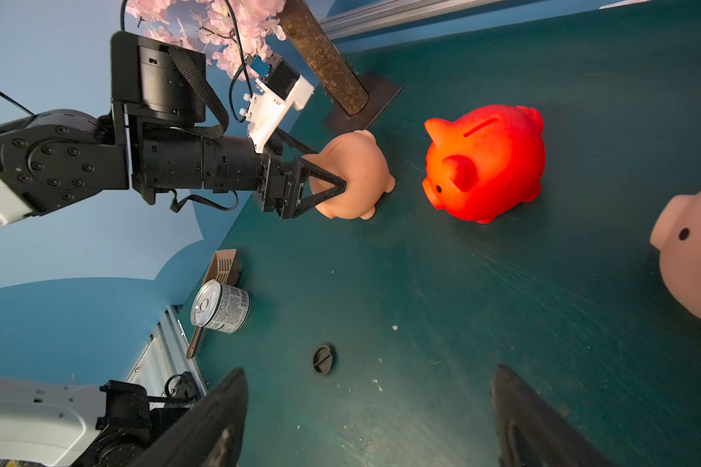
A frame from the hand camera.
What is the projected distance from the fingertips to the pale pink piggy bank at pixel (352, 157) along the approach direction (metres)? 0.322 m along the approach axis.
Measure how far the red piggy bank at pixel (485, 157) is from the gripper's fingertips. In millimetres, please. That's about 231 mm.
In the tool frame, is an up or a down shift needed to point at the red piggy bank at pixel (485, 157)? Move up.
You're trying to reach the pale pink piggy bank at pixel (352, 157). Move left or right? Left, I think.
